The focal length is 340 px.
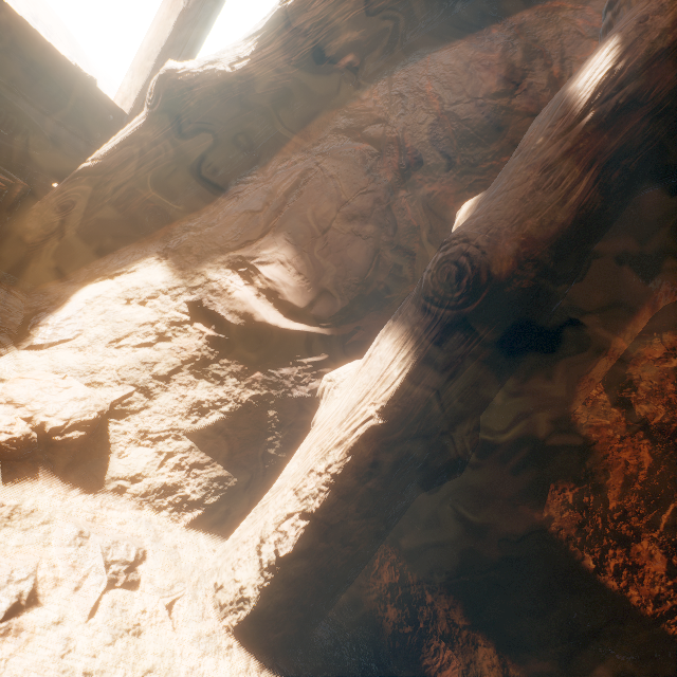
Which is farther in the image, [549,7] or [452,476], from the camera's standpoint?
[549,7]

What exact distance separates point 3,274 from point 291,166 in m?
1.59

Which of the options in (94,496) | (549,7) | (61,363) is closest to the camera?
(94,496)

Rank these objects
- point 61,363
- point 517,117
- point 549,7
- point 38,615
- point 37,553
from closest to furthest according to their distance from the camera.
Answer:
point 38,615
point 37,553
point 61,363
point 517,117
point 549,7

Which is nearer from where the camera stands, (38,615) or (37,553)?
(38,615)

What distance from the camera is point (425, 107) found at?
1464 millimetres

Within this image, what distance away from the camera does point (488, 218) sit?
943 mm

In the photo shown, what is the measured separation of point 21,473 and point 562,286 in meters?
1.67

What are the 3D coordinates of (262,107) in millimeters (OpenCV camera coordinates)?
(-362, -1106, 1619)

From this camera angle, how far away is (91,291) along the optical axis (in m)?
1.55

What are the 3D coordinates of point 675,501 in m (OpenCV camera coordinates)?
(1.22, 0.59, 1.23)

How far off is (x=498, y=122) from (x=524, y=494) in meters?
1.48

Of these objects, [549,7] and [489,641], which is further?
[549,7]

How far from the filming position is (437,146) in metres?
1.41

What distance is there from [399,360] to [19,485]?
3.68 feet

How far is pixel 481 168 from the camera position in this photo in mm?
1363

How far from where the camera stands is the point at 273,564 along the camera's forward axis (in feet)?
3.25

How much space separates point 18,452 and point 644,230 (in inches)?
85.4

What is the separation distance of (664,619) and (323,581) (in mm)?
1232

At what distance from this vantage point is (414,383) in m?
0.95

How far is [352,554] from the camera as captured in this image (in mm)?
1013

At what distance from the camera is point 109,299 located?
146cm

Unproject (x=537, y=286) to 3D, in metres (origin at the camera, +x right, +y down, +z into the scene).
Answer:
(0.54, -0.14, 0.92)
